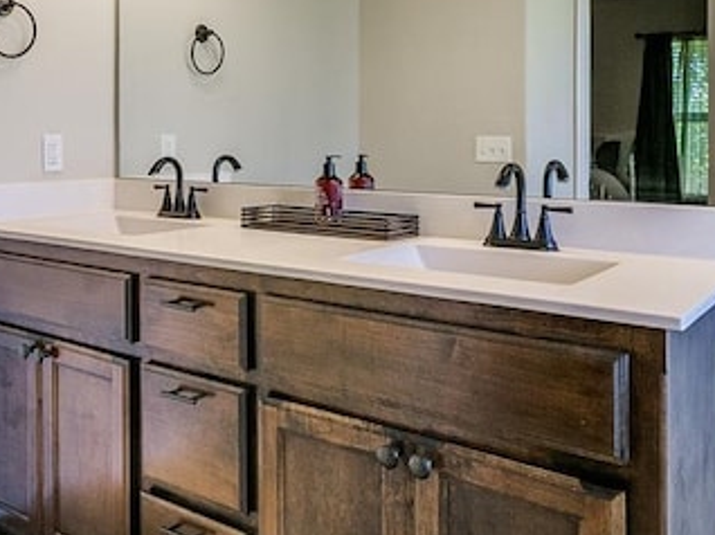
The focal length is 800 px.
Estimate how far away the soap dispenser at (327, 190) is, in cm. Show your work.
Endpoints: (327, 155), (332, 218)
True size ≈ 16.0 cm
Apparent size = sqrt((332 - 327)^2 + (218 - 155)^2) = 63 px
Depth = focal length * true size / apparent size = 800 * 16.0 / 63 = 203.2 cm
